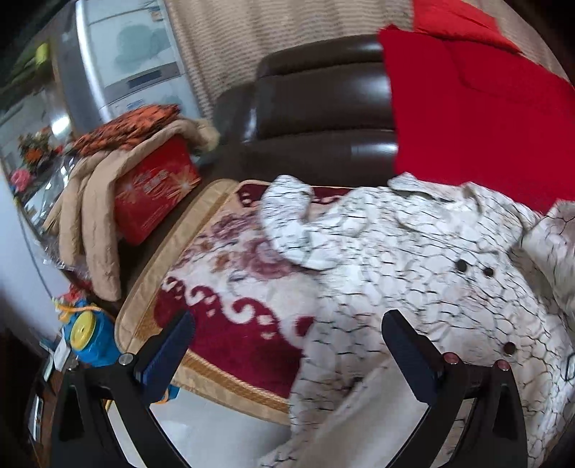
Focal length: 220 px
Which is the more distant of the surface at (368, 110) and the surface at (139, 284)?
the surface at (368, 110)
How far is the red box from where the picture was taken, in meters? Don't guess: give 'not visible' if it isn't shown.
around 0.472 m
